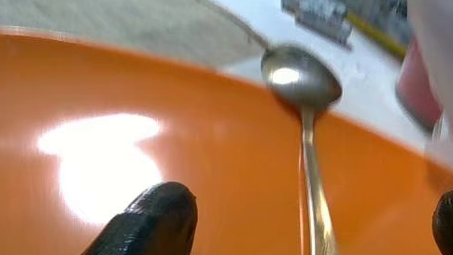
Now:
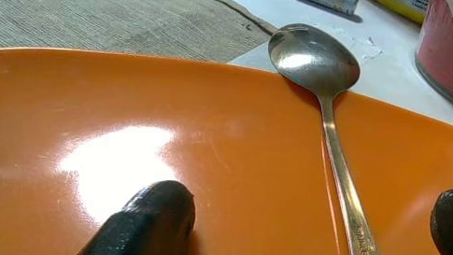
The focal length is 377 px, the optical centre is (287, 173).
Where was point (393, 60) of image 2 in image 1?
[375, 86]
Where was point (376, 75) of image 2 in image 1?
[358, 97]
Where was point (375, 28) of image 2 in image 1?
[363, 57]
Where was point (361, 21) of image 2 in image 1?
[352, 49]
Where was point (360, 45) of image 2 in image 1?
[347, 69]
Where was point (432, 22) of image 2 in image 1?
[412, 57]
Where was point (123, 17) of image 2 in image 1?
[137, 16]
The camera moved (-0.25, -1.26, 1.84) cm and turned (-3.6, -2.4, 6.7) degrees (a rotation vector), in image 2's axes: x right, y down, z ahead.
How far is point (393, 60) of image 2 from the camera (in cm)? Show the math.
In image 1: (375, 86)
Lens distortion: small
Corrected for the turn = (375, 86) rotated by (3.6, 2.4, -6.7) degrees = (381, 49)
Shift in x = 381 - 393 = -12 px
Pixels from centre = 381 - 287 = 94 px
Depth = (focal length × move right - pixels from centre × move ahead) / shift = (377 × (-0.25) - 94 × 1.84) / (-12) = (-94.25 - 172.96) / (-12) = -267.21 / (-12) = 22.3 cm
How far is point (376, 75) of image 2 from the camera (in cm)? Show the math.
In image 1: (358, 97)
Lens distortion: small
Corrected for the turn = (358, 97) rotated by (3.6, 2.4, -6.7) degrees = (365, 62)
Shift in y = 62 - 75 = -13 px
Pixels from centre = 62 - 173 = -111 px
Depth = (focal length × move down - pixels from centre × move ahead) / shift = (377 × (-1.26) - (-111) × 1.84) / (-13) = (-475.02 - (-204.24)) / (-13) = -270.78 / (-13) = 20.8 cm
